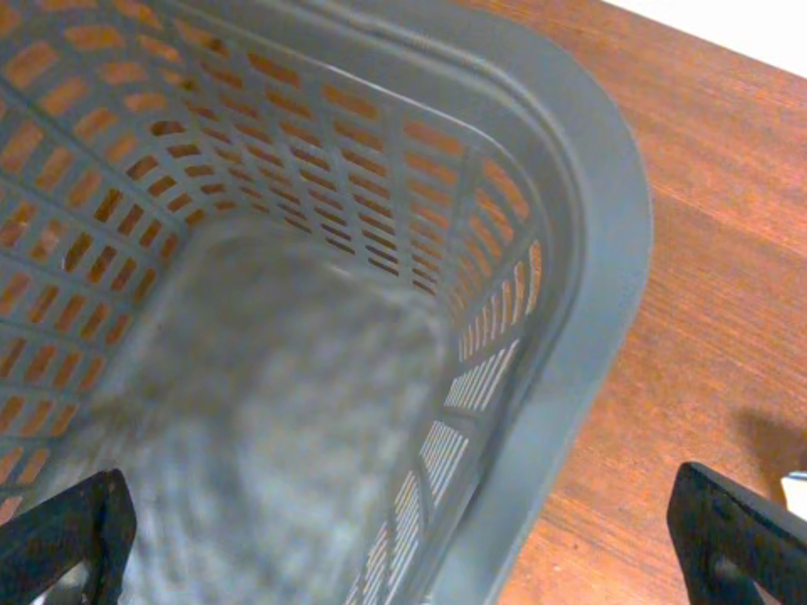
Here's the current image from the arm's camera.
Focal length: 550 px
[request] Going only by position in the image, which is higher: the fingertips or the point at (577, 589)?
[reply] The fingertips
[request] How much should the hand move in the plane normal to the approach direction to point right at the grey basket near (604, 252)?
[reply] Right: 53 mm, then up: 22 mm
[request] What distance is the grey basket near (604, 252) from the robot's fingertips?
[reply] About 85 mm
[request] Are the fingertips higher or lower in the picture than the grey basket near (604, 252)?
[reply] Lower
